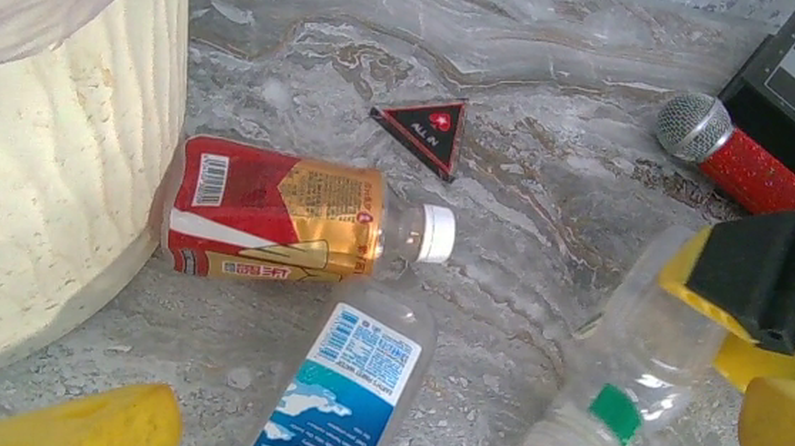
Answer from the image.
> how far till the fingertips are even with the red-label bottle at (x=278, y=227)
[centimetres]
Approx. 14 cm
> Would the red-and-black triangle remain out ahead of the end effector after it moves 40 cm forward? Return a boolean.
False
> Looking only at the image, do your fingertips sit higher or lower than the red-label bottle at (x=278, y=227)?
Lower
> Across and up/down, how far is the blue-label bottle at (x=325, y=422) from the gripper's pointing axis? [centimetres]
5 cm left, 9 cm down
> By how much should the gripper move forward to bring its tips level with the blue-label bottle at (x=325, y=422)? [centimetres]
Approx. 8 cm
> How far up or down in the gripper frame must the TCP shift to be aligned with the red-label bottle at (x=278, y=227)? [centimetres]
4 cm down
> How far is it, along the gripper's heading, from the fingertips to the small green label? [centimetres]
Approx. 12 cm
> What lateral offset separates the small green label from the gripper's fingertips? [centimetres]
7 cm right
